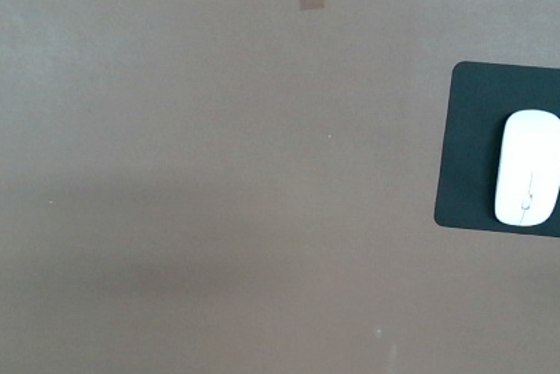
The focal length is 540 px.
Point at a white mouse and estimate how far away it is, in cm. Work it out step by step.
Position in the image: (533, 146)
Edges: (522, 225), (539, 110)
Apparent size = √((539 − 522)² + (225 − 110)²) = 116 px
Actual size ≈ 11.0 cm
Distance = focal length × actual size / apparent size = 540 × 11.0 / 116 = 51.2 cm
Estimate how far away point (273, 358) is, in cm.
58.1
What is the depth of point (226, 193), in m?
0.550
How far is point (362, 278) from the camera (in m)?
0.555
